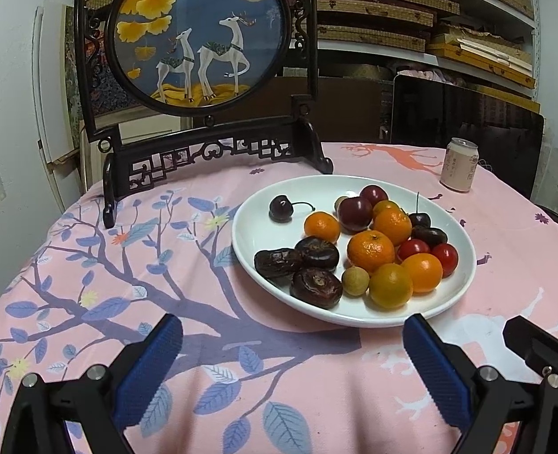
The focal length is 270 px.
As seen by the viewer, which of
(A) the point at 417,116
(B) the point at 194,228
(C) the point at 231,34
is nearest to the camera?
(B) the point at 194,228

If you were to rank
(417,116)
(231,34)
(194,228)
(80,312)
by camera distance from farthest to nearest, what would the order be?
(417,116) > (231,34) > (194,228) > (80,312)

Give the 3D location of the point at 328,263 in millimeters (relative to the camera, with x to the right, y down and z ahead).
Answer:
(43, 31, 236)

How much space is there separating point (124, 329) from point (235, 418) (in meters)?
0.13

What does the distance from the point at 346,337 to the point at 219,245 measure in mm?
169

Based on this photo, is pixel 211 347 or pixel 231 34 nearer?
pixel 211 347

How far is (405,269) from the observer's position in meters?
0.21

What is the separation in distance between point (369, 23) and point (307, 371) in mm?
1336

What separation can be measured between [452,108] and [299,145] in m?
0.93

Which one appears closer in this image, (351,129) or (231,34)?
(231,34)

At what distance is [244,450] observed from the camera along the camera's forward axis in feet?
0.41

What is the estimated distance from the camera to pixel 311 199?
36.2 centimetres

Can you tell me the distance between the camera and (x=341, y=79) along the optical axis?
1.04m

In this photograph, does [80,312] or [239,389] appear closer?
[239,389]

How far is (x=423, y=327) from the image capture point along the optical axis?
0.09 m

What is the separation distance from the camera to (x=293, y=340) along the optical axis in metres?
0.20

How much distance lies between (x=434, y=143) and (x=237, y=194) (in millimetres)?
1075

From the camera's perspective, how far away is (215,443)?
12.9 cm

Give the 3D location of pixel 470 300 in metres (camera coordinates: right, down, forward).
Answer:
(0.190, 0.071, 0.217)

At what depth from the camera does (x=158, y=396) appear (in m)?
0.15

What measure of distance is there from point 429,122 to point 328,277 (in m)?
1.14

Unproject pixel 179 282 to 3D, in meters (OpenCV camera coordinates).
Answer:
(-0.099, 0.054, 0.255)

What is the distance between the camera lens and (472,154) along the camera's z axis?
15.12 inches
